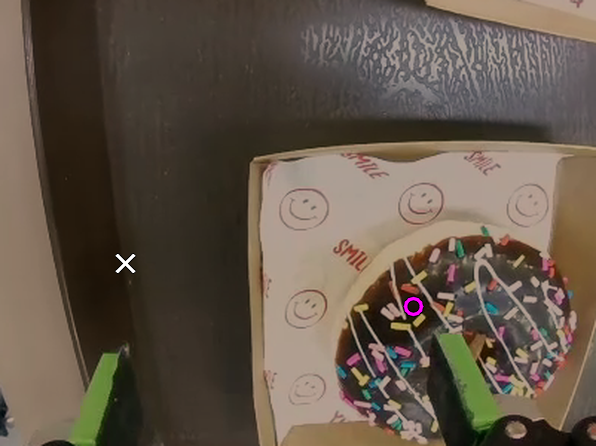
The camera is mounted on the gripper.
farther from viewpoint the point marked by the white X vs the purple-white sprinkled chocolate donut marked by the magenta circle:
The point marked by the white X
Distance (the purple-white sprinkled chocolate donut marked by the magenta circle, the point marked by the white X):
118 mm
